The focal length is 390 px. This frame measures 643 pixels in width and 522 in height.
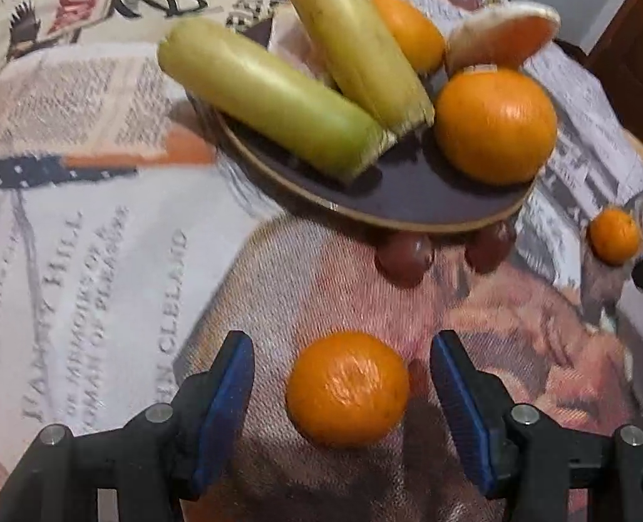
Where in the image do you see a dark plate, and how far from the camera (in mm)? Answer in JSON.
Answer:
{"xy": [406, 198], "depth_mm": 178}

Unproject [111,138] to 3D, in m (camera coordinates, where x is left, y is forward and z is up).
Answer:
(0.104, 0.162, 0.059)

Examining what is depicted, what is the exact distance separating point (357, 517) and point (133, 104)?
8.34 inches

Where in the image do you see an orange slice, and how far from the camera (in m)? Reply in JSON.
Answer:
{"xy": [506, 32], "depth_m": 0.149}

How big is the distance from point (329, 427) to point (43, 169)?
0.163 m

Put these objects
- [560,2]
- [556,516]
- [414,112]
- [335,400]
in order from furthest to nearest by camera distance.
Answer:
[560,2] > [414,112] > [335,400] > [556,516]

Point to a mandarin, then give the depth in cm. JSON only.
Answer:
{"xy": [348, 389], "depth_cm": 10.5}

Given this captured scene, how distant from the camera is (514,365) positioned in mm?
142

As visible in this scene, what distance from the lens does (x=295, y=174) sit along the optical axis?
16.2cm

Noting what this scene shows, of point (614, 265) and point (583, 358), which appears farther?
point (614, 265)

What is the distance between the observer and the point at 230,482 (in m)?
0.105

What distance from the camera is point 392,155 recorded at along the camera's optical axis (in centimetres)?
19.5

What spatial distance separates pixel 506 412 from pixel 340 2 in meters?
0.184

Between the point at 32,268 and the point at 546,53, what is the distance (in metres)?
0.463

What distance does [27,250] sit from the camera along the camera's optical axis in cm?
12.4

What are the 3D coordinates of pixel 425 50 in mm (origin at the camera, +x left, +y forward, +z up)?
(-58, 188, 119)

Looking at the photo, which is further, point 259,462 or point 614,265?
point 614,265

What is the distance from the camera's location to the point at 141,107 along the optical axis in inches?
6.96

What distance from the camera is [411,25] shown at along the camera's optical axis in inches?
7.20

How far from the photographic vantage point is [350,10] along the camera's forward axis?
0.158 m
